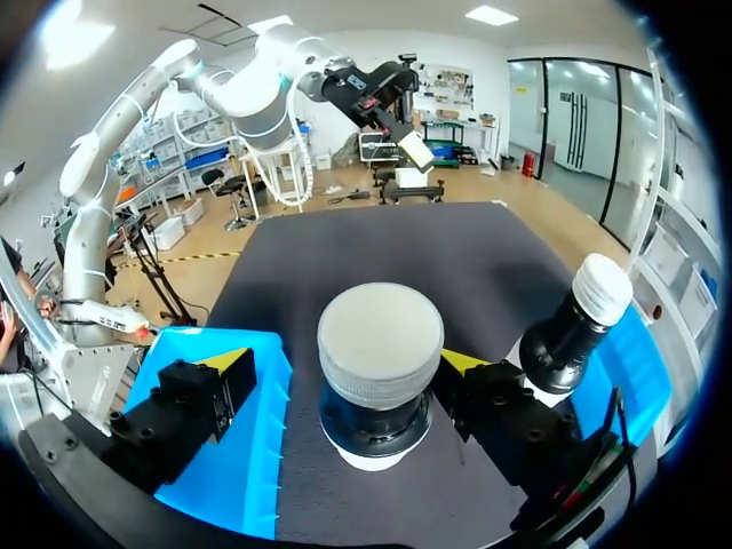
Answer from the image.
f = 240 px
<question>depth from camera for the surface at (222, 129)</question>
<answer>309 centimetres or so.</answer>
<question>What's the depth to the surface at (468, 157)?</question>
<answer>Roughly 351 centimetres.</answer>
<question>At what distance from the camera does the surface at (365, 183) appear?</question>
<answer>It's roughly 300 centimetres from the lens.</answer>
